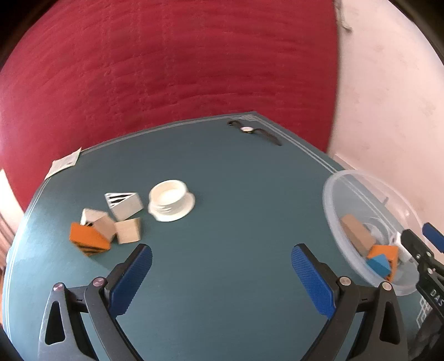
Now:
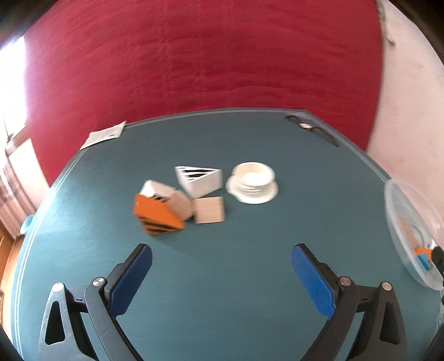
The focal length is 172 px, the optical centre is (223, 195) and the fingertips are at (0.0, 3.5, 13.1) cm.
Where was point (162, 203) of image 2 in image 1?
[91, 228]
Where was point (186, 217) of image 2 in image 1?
[110, 239]
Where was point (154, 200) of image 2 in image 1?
[86, 226]
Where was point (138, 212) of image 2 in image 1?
[72, 238]
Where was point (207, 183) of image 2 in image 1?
[127, 207]
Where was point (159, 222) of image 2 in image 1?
[89, 245]
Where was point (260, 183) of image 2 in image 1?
[171, 201]
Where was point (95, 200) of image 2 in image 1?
[54, 227]
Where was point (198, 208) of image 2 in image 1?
[118, 231]
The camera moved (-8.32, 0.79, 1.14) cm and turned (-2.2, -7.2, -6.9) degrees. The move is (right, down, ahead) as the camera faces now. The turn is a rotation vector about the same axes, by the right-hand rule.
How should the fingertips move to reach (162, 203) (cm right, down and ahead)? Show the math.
Match in image 1: (91, 228)
Lens distortion: too large to triangulate
Depth ≈ 18.3 cm
Right of the camera ≈ -6.8 cm
Down from the camera ≈ 0.9 cm
Offset = (right, down, depth) - fingertips = (-6.8, 0.9, 18.3) - (0.0, 3.5, 13.1) = (-6.8, -2.6, 5.2) cm
Would closing now pinch that exact spot? no
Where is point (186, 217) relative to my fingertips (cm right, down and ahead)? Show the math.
Match in image 1: (110, 239)
Lens distortion: too large to triangulate
Depth ≈ 18.5 cm
Right of the camera = (x - centre x) × depth / focal length = (186 - 223) × 18.5 / 172 = -4.0 cm
Down from the camera = (y - centre y) × depth / focal length = (217 - 195) × 18.5 / 172 = 2.4 cm
Offset = (right, down, depth) - fingertips = (-4.0, 2.4, 18.5) - (0.0, 3.5, 13.1) = (-4.0, -1.1, 5.4) cm
Would closing now pinch that exact spot? no
